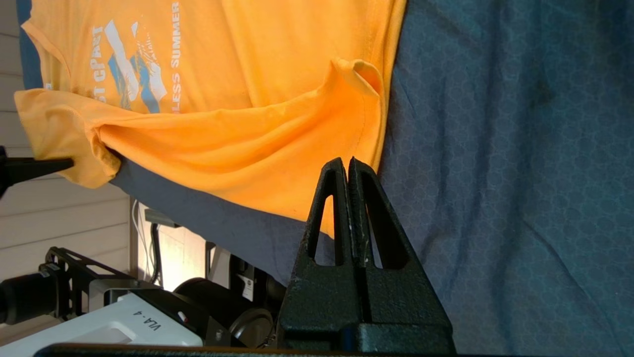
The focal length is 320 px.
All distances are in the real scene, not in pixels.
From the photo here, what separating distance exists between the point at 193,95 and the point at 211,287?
419 mm

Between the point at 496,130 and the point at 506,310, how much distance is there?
106mm

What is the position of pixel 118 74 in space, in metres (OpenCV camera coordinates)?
(-0.237, -0.122, 0.371)

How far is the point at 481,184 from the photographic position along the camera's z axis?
0.595ft

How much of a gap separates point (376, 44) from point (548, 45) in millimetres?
87

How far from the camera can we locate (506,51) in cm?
15.9

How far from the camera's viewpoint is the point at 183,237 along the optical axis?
129.4 cm

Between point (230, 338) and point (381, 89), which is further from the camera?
point (230, 338)

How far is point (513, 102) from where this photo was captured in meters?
0.163

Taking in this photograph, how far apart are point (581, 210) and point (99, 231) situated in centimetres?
163.9

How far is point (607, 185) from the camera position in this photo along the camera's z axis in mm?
157

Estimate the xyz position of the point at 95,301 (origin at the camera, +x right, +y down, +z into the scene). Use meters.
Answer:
(-0.390, 0.212, 0.546)

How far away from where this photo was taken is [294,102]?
0.218 m

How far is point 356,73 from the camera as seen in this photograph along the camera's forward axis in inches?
6.91

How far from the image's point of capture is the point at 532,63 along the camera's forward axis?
0.156m

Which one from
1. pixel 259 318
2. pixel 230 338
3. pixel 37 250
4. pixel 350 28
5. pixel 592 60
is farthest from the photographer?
pixel 37 250

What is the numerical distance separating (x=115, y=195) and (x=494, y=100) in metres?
1.590

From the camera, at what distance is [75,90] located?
43.4 cm

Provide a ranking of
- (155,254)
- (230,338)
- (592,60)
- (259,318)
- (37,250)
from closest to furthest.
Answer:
(592,60) < (230,338) < (259,318) < (37,250) < (155,254)

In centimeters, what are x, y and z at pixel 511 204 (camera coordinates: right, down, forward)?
(10.3, 1.4, 17.3)

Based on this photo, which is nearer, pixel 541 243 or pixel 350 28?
pixel 541 243

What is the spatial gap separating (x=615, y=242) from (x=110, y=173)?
50.3cm

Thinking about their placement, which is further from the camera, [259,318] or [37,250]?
[37,250]
